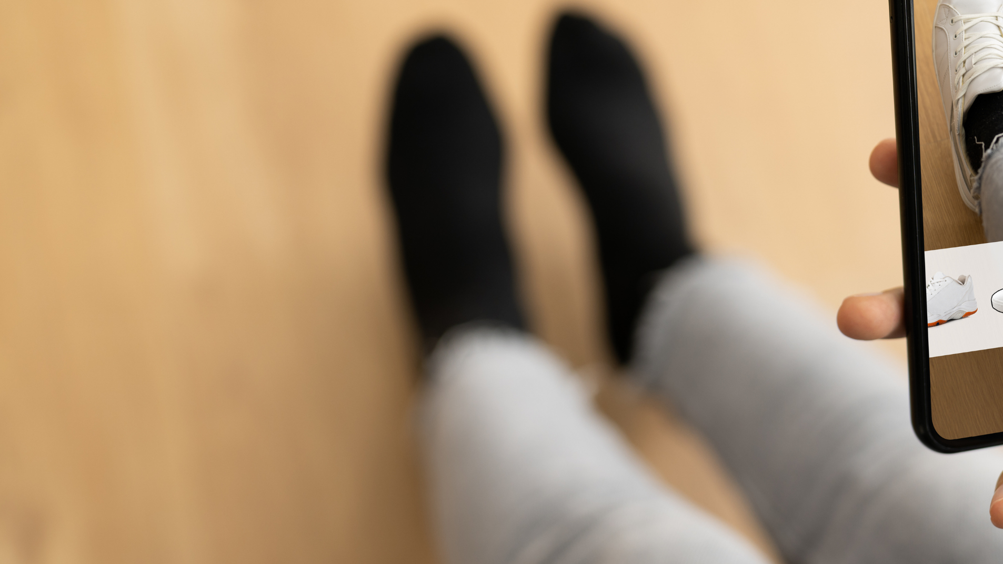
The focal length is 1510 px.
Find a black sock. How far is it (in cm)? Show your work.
Location: (616, 163)
Edges: (582, 15), (631, 355)
Apparent size = sqrt((631 - 582)**2 + (355 - 15)**2) = 344 px
Actual size ~ 21.9 cm
Distance from the camera = focal length * actual size / apparent size = 1510 * 21.9 / 344 = 96.1 cm
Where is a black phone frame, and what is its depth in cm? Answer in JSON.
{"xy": [913, 127], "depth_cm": 40.1}
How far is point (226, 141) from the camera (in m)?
0.954
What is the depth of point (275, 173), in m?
0.958
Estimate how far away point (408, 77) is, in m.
0.963
